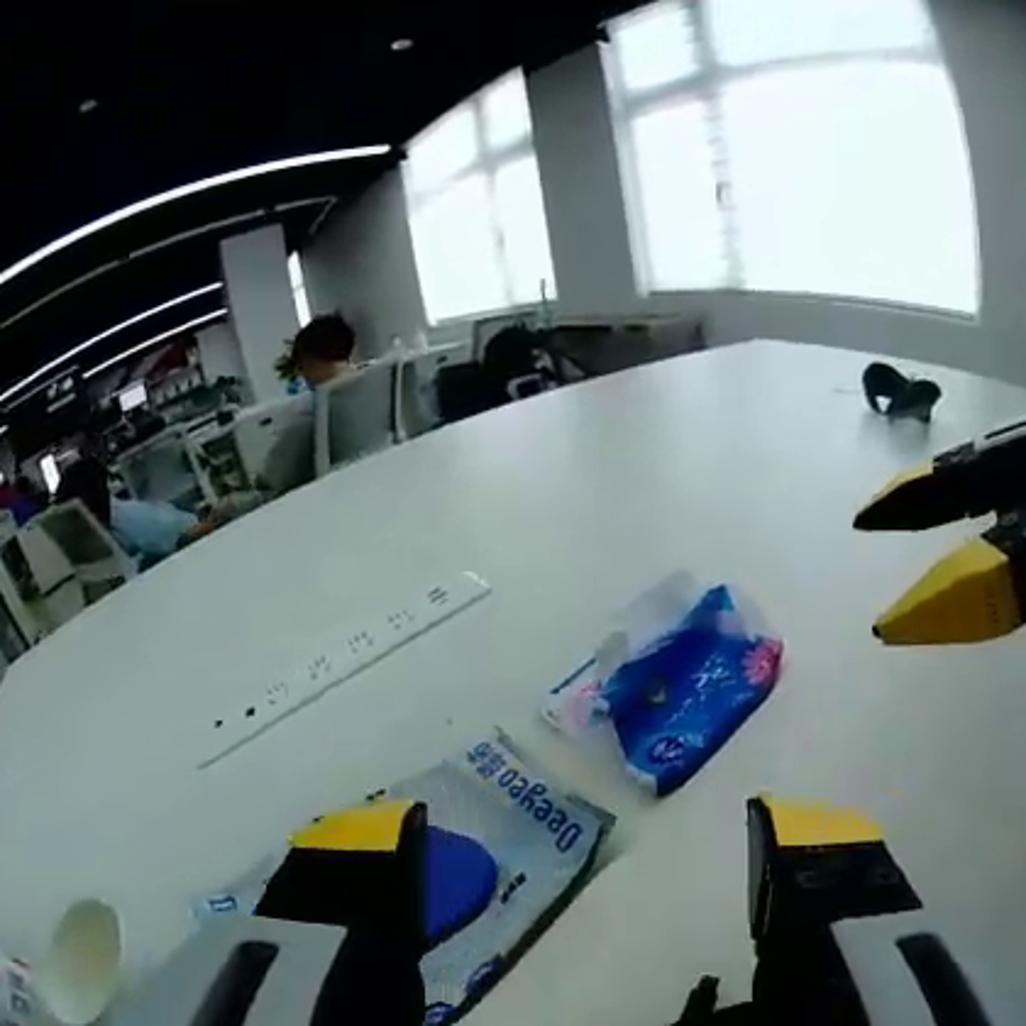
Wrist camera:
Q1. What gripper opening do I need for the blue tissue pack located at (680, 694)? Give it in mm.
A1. Approximately 70 millimeters

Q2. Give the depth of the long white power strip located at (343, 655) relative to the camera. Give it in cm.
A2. Approximately 39.8 centimeters

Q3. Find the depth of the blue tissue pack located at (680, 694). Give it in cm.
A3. Approximately 30.0 centimeters

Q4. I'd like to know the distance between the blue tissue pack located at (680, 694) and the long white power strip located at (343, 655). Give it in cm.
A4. Approximately 27.3 centimeters

